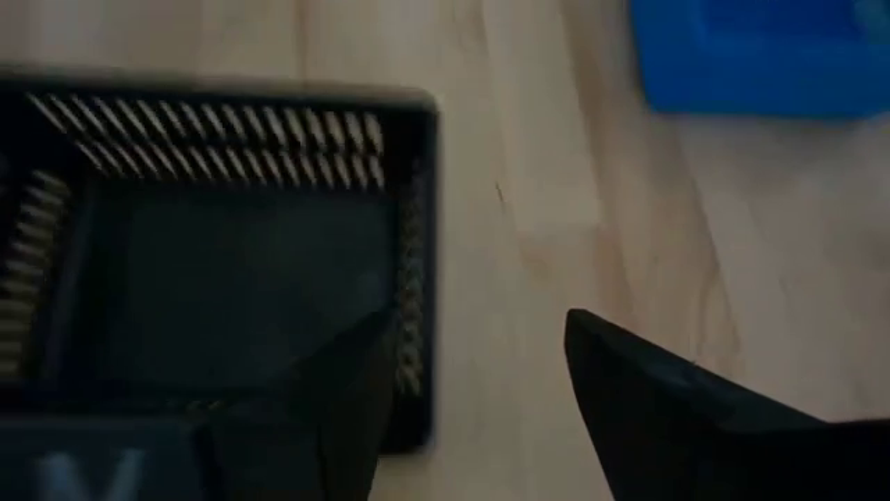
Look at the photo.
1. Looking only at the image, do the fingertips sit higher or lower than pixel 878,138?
Lower
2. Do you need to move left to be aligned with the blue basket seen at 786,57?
Nope
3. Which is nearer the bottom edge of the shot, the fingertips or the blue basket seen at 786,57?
The fingertips
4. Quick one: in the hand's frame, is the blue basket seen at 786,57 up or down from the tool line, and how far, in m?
Up: 0.068 m
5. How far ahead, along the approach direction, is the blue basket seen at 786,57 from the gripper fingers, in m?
0.088 m
